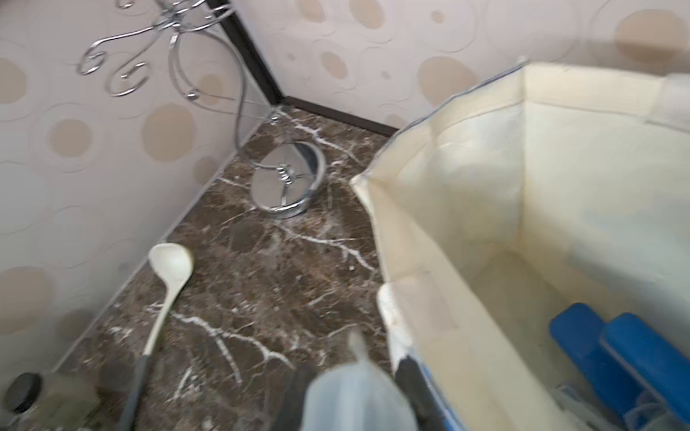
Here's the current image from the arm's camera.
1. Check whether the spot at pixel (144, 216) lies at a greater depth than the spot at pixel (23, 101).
Yes.
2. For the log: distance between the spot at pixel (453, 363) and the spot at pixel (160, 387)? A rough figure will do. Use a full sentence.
A string stretched from the spot at pixel (453, 363) to the spot at pixel (160, 387) would measure 20 inches.
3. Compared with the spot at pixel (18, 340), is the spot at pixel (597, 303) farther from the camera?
No.
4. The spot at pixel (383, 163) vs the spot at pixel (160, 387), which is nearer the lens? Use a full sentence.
Between the spot at pixel (160, 387) and the spot at pixel (383, 163), the nearer to the camera turns out to be the spot at pixel (383, 163).
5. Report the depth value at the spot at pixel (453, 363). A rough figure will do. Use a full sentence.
The spot at pixel (453, 363) lies at roughly 9 inches from the camera.
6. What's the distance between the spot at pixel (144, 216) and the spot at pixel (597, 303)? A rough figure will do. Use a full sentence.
The 3D distance between the spot at pixel (144, 216) and the spot at pixel (597, 303) comes to 29 inches.
